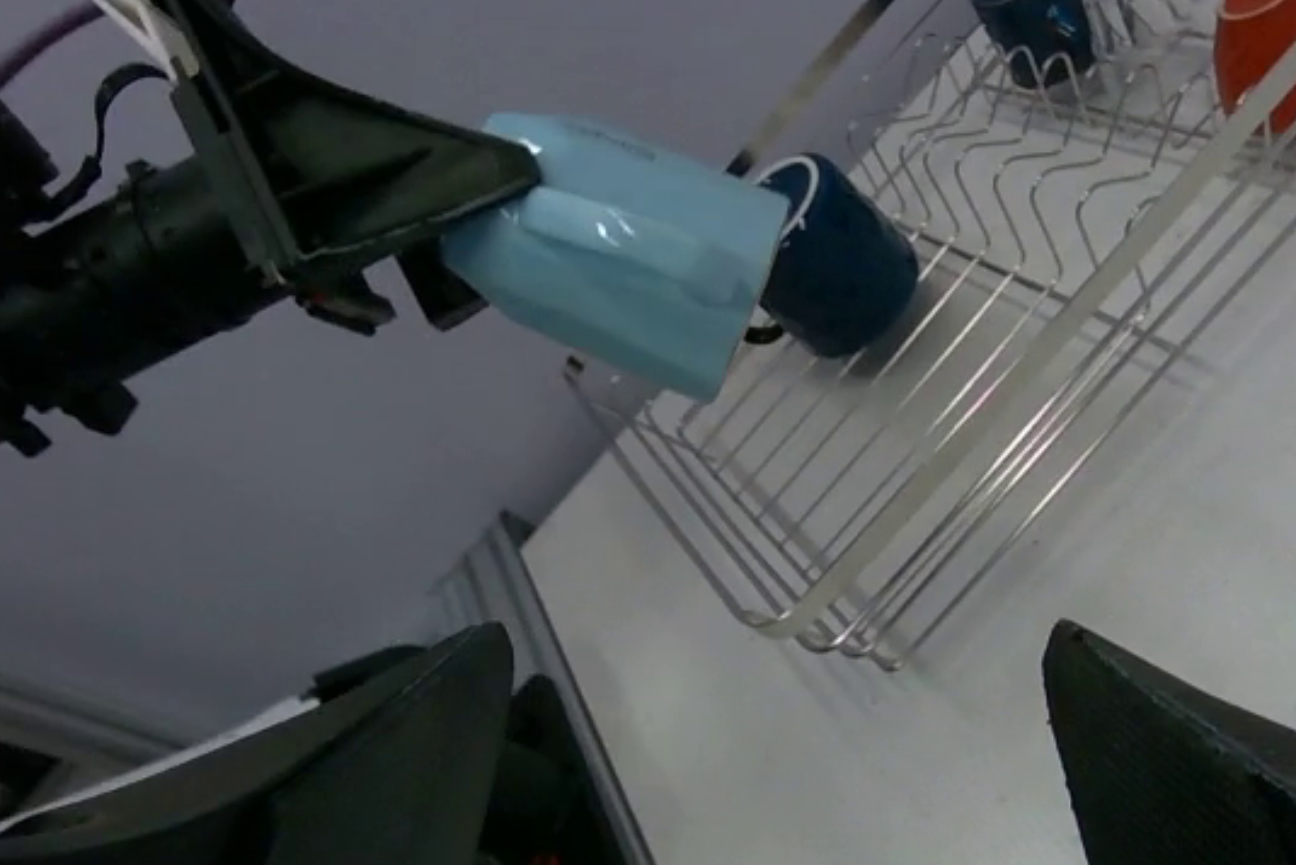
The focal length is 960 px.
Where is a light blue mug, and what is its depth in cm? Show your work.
Position in the image: (633, 258)
Edges: (506, 203), (755, 304)
Span in the image = sqrt((755 - 506)^2 + (304 - 203)^2) = 269 px
Real span: about 8.8 cm
Depth = focal length * real span / span in the image = 960 * 8.8 / 269 = 31.4 cm
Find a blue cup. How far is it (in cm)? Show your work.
Position in the image: (844, 272)
Edges: (767, 309), (872, 204)
Span in the image = sqrt((872 - 767)^2 + (309 - 204)^2) = 148 px
Real span: about 8.1 cm
Depth = focal length * real span / span in the image = 960 * 8.1 / 148 = 52.5 cm
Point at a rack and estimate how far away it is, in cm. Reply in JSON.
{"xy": [1086, 221], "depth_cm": 52.6}
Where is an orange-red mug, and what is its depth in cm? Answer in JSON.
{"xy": [1270, 6], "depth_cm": 40.1}
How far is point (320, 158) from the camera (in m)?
0.300
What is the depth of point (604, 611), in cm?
63.5
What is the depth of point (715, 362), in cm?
34.6
